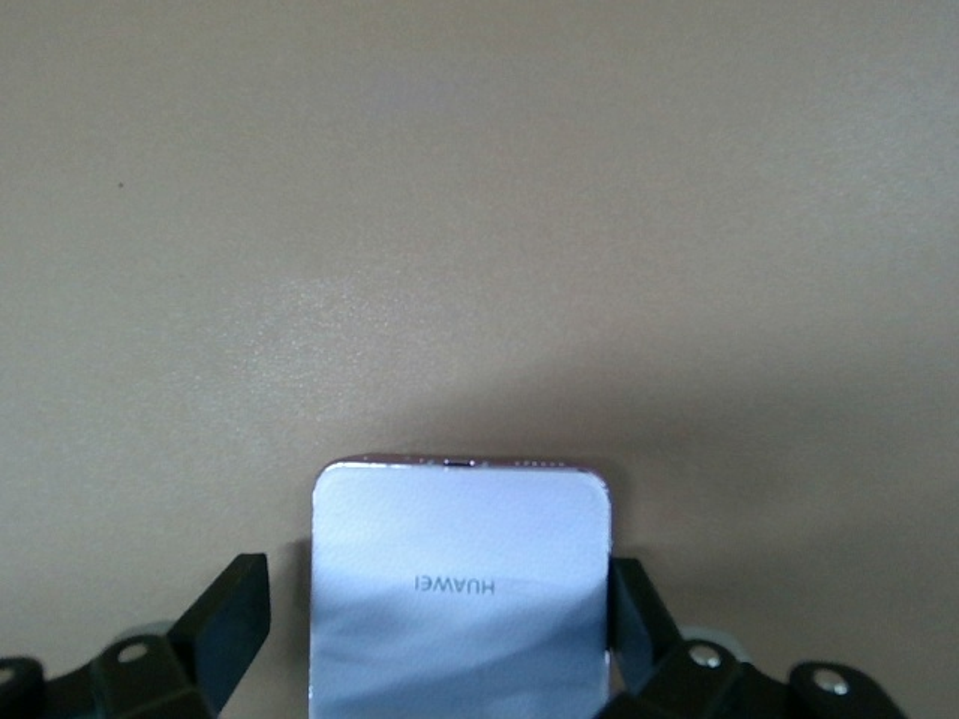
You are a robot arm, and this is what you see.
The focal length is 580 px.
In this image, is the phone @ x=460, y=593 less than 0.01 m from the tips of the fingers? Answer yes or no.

no

